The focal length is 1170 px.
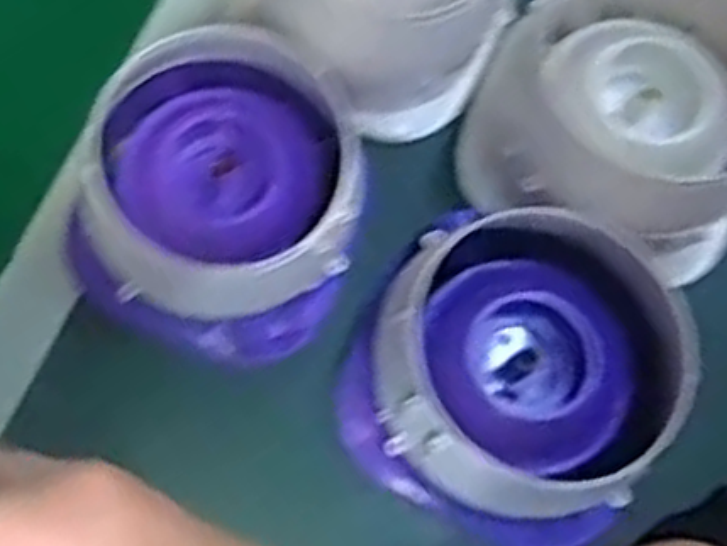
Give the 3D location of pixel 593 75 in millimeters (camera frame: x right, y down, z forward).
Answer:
(106, -92, 553)

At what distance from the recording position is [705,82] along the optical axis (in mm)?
569

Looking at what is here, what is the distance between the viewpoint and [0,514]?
22.6cm

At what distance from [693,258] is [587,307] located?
104 millimetres

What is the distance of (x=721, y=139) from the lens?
1.940 feet

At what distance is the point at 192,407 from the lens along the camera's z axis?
0.616m

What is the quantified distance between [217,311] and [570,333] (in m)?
0.154

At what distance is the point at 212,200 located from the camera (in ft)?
1.717

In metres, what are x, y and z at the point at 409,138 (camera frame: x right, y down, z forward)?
(0.023, -0.069, 0.602)

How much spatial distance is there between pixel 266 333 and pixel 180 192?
0.078 meters

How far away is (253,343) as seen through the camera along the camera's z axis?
1.807 ft

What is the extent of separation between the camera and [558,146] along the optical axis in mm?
535

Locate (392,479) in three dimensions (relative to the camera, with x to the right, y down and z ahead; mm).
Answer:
(11, 92, 553)

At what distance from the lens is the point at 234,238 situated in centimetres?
52.6

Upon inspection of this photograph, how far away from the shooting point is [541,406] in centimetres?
52.4
